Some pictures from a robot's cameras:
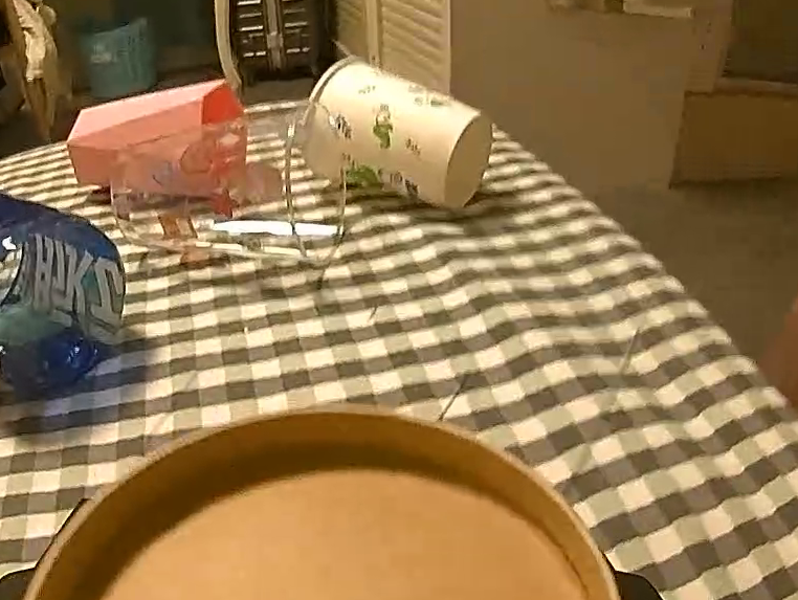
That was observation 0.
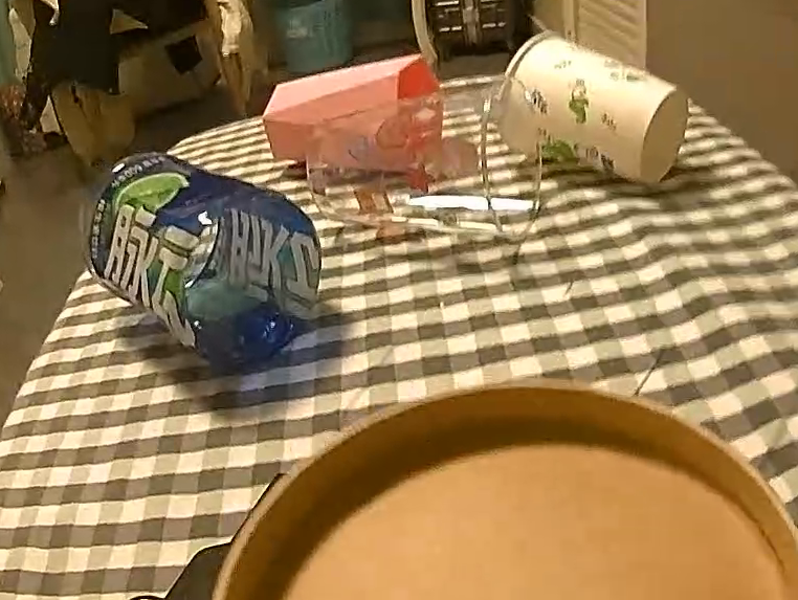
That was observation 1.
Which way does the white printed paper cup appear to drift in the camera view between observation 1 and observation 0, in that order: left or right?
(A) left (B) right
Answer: (A) left
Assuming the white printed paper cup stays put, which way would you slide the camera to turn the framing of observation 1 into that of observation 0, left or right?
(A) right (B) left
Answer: (A) right
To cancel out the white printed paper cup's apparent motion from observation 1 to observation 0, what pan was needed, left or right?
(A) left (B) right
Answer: (A) left
